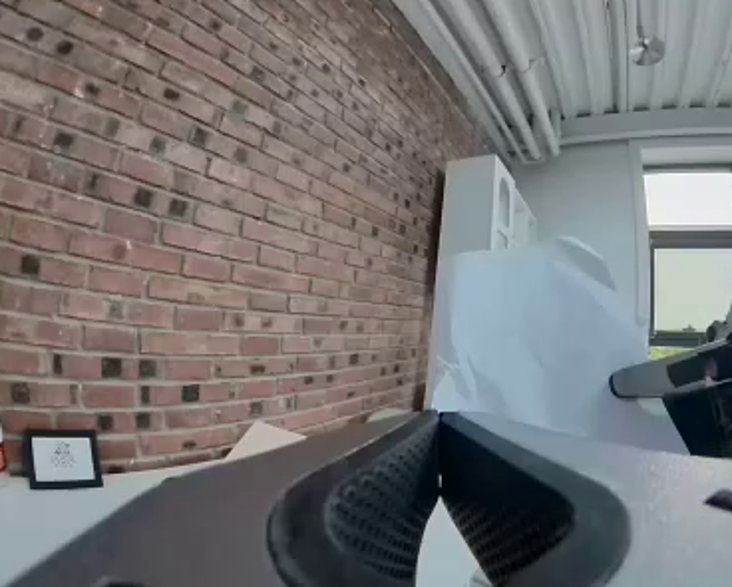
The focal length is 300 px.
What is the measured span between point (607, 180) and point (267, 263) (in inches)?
101.20

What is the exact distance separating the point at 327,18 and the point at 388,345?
4.119 feet

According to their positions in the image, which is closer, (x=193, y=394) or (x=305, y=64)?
(x=193, y=394)

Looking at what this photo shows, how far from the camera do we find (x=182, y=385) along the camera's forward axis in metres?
0.670

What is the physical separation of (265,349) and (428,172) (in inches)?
42.61

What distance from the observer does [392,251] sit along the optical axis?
1213 millimetres

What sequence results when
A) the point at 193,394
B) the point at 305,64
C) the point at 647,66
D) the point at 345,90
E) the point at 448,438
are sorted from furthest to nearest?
the point at 647,66, the point at 345,90, the point at 305,64, the point at 193,394, the point at 448,438

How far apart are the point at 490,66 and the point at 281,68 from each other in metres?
1.192

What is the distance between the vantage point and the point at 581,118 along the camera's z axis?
1.873m

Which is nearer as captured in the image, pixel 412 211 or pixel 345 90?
pixel 345 90

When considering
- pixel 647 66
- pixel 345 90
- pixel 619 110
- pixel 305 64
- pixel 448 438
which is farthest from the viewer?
pixel 619 110

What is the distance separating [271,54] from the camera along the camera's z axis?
0.721 metres

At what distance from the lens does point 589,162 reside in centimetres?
192.1

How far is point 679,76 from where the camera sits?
3.469 feet

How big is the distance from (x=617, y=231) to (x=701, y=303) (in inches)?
41.56

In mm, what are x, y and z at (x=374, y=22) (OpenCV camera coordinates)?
(-17, -1123, 985)

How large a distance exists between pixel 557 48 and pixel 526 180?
1.132 meters

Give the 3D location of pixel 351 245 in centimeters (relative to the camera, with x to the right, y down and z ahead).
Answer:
(-5.4, -16.5, 104.1)

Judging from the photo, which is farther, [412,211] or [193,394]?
[412,211]

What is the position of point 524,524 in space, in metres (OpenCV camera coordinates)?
(0.040, 0.065, 0.065)

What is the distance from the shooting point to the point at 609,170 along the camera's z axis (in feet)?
5.968

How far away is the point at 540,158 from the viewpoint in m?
2.079

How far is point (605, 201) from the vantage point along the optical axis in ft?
6.070
